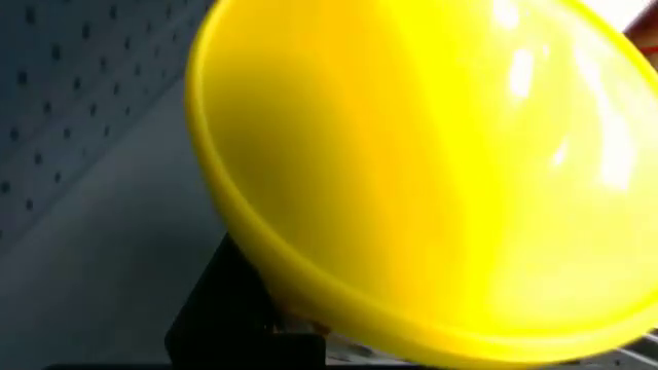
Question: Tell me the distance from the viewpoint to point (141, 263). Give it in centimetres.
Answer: 23.9

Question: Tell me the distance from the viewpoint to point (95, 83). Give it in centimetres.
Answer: 25.5

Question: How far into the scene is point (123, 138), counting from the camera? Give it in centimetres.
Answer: 28.8

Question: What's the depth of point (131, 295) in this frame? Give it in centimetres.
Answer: 22.9

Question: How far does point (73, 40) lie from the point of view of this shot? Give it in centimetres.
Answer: 22.7

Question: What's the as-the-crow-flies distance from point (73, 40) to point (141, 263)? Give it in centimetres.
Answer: 15.8

